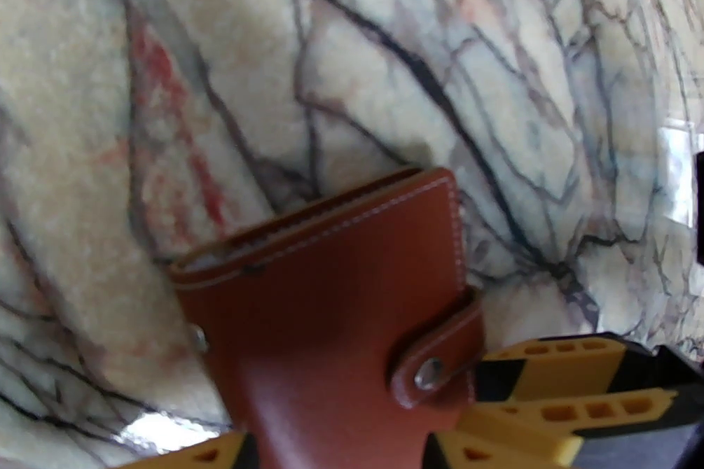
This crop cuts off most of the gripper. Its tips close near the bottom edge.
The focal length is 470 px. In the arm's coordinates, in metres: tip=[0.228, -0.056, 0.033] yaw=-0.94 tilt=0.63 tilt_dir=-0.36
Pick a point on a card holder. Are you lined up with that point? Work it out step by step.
Card holder: at (328, 310)
Spot straight below the gripper: (291, 413)
Error right in the image ≈ 0.011 m
Error up in the image ≈ 0.023 m
Image right, in the arm's axes = (cos(yaw), sin(yaw)) = (cos(-0.94), sin(-0.94)) = (0.590, -0.808)
Image up, in the arm's axes = (-sin(yaw), cos(yaw)) = (0.808, 0.590)
Move = error right × image right + error up × image up = 0.011 × (0.590, -0.808) + 0.023 × (0.808, 0.590) = (0.025, 0.005) m
Target = tip + move = (0.228, -0.056) + (0.025, 0.005) = (0.253, -0.051) m
Distance to move = √(0.025² + 0.005²) = 0.025 m
Lined up (within 0.02 m)? 0.025 ≥ 0.02, so no
